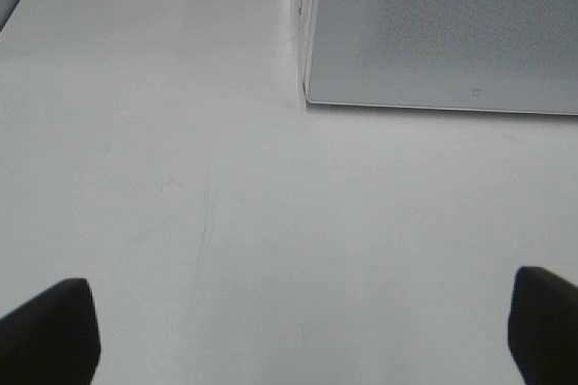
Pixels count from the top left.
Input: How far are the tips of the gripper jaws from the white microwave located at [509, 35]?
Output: Roughly 17.2 in
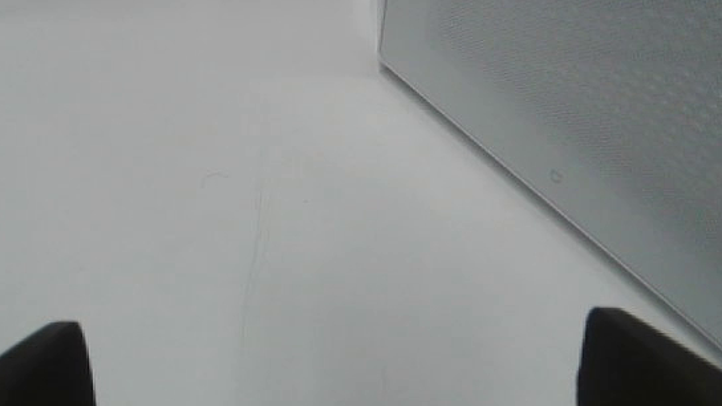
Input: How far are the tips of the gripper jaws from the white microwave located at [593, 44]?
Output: Roughly 11.5 in
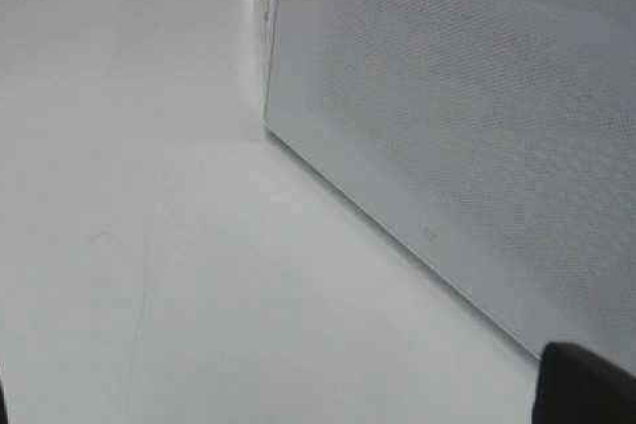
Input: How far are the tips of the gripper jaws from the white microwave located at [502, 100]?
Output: Roughly 11.3 in
